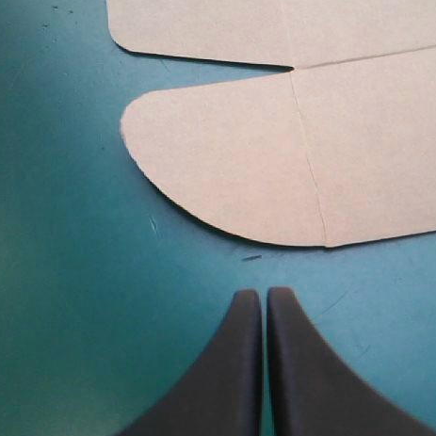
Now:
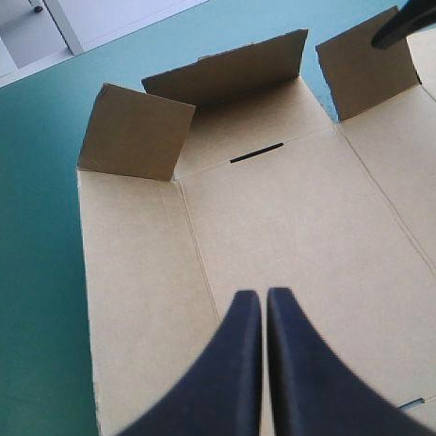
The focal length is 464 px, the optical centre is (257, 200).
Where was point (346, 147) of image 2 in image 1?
out of view
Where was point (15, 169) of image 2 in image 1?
out of view
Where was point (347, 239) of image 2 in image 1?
out of view
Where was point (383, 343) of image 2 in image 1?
[331, 113]
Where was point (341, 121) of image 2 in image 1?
out of view
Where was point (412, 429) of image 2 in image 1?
on the gripper
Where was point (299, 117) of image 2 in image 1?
out of view
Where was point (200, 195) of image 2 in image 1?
out of view
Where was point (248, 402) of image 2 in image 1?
on the gripper
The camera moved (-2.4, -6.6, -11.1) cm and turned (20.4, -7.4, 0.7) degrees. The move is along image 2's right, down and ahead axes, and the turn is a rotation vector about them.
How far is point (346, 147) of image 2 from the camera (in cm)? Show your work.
Match in image 1: out of view, so can't triangulate
Estimated depth ≈ 48.3 cm
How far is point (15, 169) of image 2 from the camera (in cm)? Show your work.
Match in image 1: out of view, so can't triangulate
Estimated depth ≈ 54.6 cm
